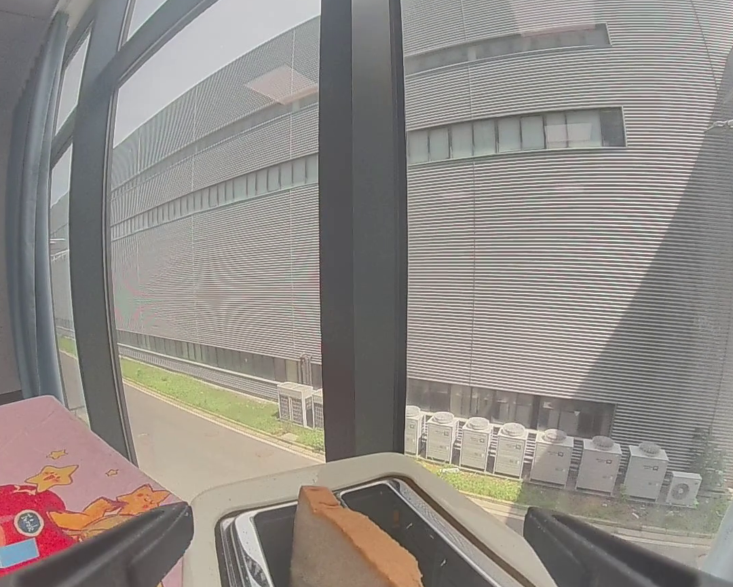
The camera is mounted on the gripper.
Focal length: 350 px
Input: What's the distance from my viewpoint to the surface at [254, 295]? (Unit: mm) Tell me briefly.
Output: Roughly 768 millimeters.
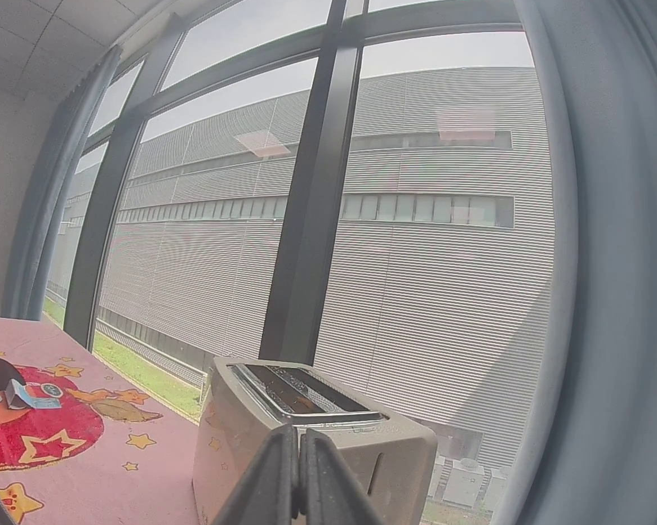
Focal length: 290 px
Input: What's the distance from my viewpoint to the surface at [384, 102]? (Unit: mm) Tell me briefly.
Output: Roughly 787 millimeters.
